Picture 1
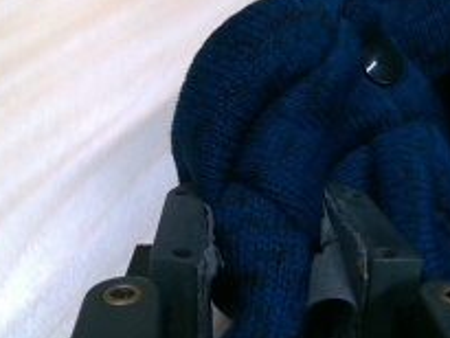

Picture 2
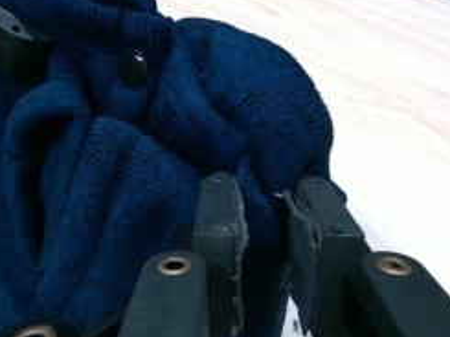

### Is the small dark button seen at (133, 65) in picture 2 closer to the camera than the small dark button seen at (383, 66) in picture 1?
nope

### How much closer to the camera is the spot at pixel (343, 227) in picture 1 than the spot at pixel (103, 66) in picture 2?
51 mm

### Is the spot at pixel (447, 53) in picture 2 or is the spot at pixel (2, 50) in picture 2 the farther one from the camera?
the spot at pixel (447, 53) in picture 2

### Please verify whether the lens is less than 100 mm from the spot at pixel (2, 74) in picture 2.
nope

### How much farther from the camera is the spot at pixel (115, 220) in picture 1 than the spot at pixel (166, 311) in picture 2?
86 mm

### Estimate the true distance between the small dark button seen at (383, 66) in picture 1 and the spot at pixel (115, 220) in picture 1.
about 86 mm

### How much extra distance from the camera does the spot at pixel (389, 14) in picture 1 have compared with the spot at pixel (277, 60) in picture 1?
about 22 mm

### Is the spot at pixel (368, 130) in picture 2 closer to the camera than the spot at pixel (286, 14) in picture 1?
nope

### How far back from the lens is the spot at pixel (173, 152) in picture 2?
about 109 mm

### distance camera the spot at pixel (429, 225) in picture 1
about 94 mm

